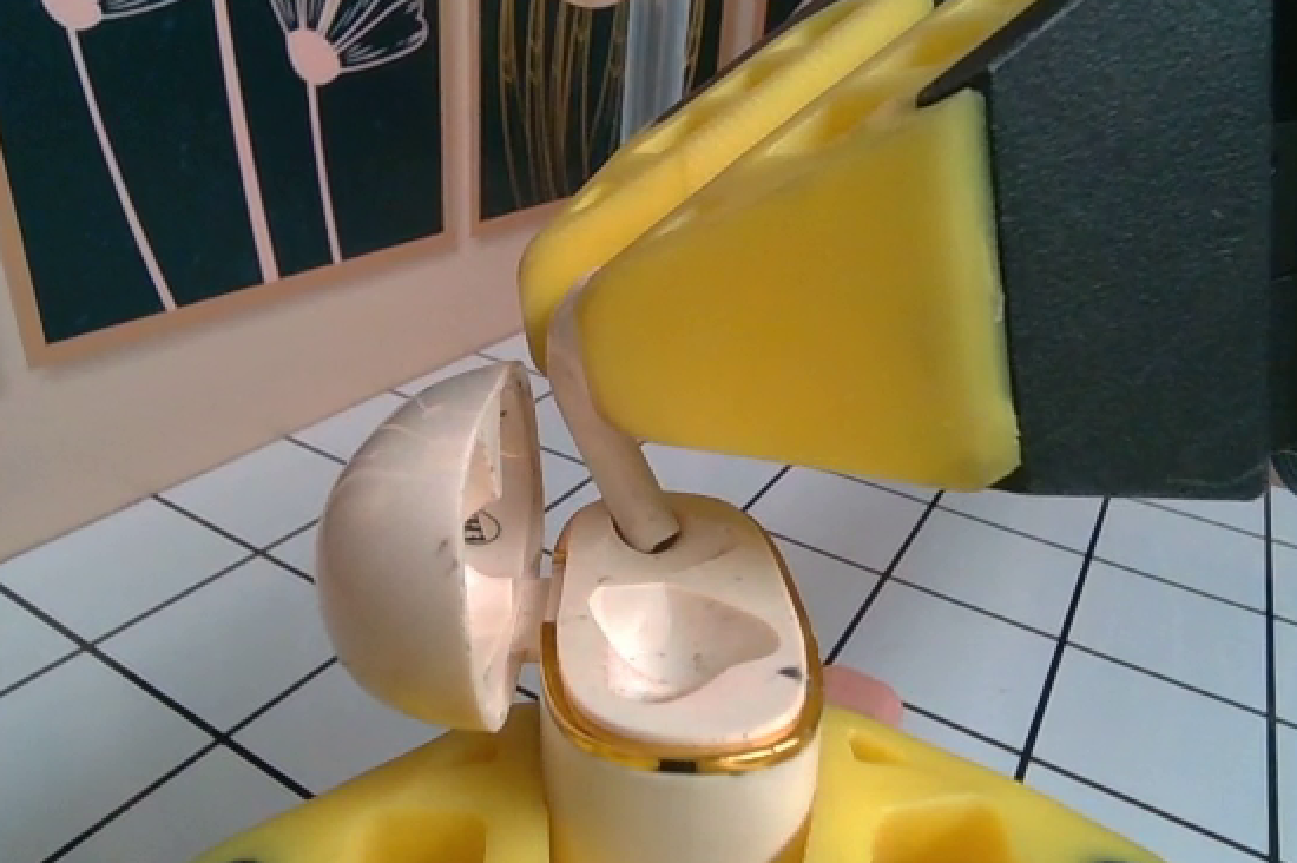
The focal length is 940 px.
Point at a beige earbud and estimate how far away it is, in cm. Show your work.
Position in the image: (604, 444)
Endpoints: (556, 314), (654, 549)
Span in the image = sqrt((654 - 556)^2 + (549 - 314)^2) = 255 px
Actual span ≈ 2.6 cm
Distance from the camera = focal length * actual span / span in the image = 940 * 2.6 / 255 = 9.6 cm
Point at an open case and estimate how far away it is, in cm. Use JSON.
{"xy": [685, 666], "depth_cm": 7.6}
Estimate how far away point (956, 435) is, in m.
0.079
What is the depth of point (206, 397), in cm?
58.3
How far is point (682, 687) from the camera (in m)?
0.073
